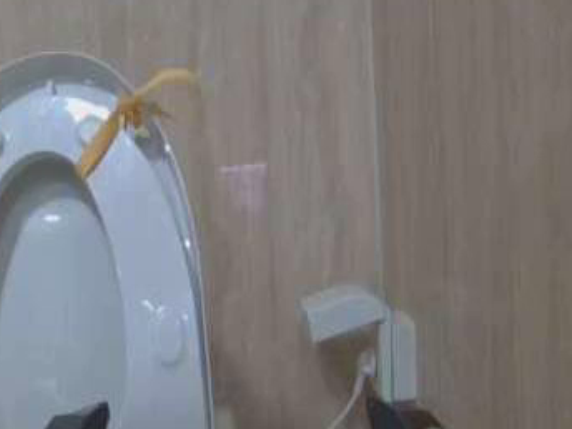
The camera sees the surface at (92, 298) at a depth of 0.635 metres.
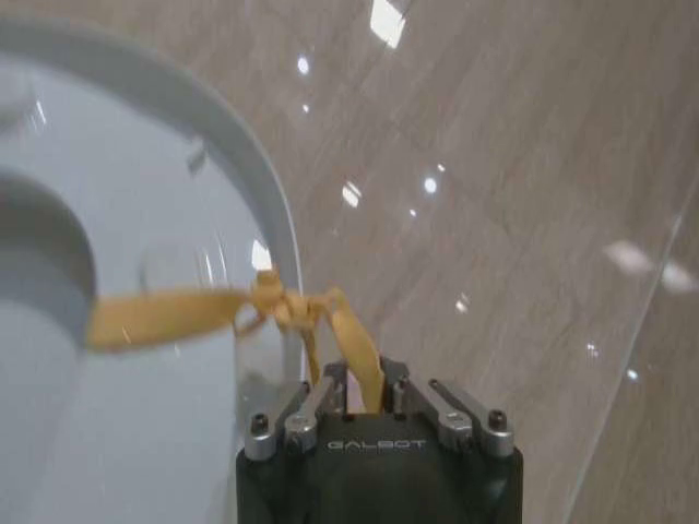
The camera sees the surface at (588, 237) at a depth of 0.793 metres.
